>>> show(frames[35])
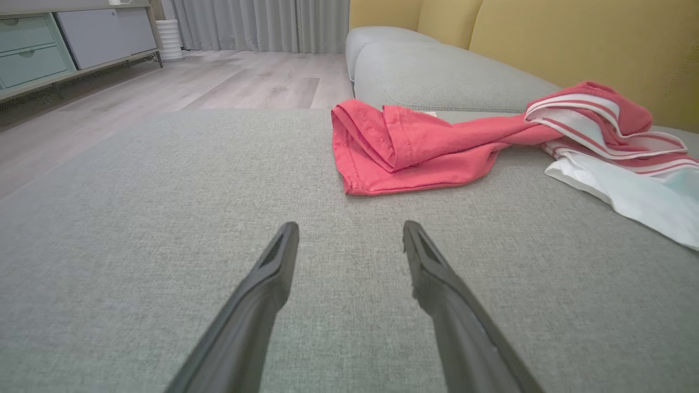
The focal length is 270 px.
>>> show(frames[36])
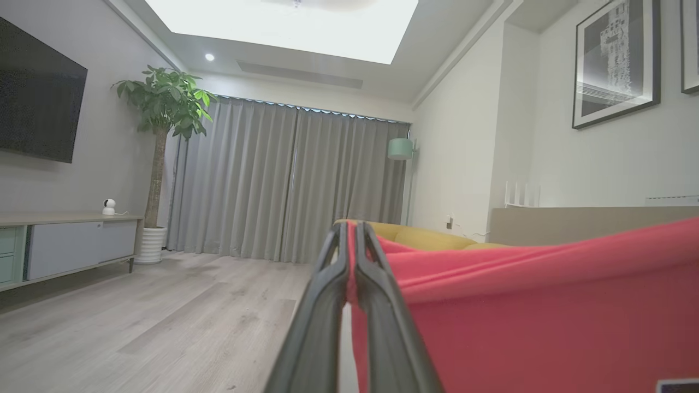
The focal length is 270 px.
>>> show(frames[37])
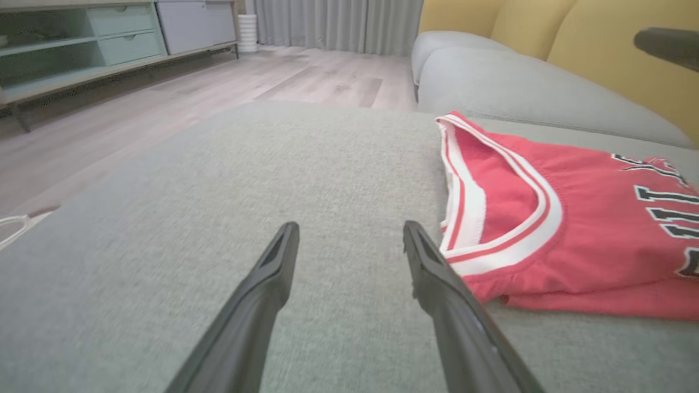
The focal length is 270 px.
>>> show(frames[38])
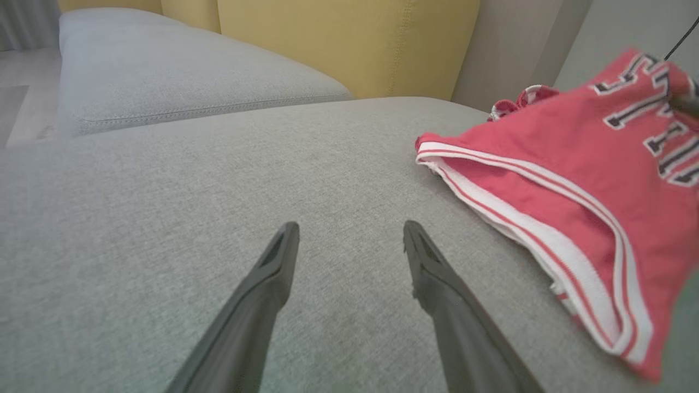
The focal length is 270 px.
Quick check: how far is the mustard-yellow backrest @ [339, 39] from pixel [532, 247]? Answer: 27.8 inches
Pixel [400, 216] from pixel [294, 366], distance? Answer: 4.3 inches
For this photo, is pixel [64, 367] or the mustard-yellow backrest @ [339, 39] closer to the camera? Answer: Pixel [64, 367]
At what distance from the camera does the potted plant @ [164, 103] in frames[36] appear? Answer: 95.8 inches
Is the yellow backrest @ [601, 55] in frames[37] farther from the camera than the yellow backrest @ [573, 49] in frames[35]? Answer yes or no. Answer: Yes
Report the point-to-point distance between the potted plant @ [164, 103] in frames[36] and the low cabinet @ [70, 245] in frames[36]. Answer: 58.4 inches
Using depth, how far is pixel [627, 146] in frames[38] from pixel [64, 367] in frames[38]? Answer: 12.4 inches
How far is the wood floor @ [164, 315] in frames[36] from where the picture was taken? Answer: 60.4 inches
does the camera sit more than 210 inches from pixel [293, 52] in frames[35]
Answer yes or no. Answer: No
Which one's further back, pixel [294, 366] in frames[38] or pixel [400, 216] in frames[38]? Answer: Pixel [400, 216] in frames[38]
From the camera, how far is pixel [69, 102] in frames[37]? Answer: 55.9 inches
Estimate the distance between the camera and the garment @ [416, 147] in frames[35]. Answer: 9.1 inches
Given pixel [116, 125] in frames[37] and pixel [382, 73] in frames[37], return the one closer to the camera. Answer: Pixel [116, 125] in frames[37]
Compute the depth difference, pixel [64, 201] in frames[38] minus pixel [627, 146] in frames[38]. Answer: -1.2 inches
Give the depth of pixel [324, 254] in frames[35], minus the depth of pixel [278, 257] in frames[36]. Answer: -125.9 inches
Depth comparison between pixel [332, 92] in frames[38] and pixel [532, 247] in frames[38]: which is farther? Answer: Pixel [332, 92] in frames[38]
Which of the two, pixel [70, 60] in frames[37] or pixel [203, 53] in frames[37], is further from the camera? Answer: Pixel [203, 53] in frames[37]
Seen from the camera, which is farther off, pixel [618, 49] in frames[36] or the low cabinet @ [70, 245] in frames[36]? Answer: The low cabinet @ [70, 245] in frames[36]
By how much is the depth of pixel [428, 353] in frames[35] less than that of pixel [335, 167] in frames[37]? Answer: 5.0 inches
